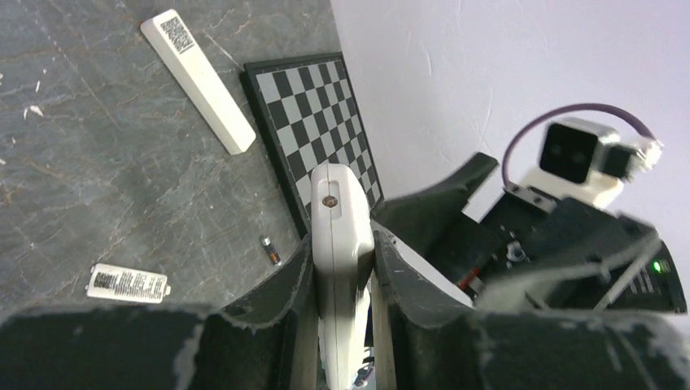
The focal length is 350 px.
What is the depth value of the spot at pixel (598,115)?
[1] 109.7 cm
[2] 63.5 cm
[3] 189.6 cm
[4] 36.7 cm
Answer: [2] 63.5 cm
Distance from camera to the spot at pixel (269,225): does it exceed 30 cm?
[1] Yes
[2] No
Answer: [1] Yes
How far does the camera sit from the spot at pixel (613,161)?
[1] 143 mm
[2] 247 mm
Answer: [2] 247 mm
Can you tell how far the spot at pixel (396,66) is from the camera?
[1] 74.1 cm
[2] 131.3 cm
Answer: [1] 74.1 cm
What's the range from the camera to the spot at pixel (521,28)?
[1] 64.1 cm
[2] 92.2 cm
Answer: [1] 64.1 cm
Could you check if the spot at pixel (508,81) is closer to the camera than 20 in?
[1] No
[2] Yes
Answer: [1] No
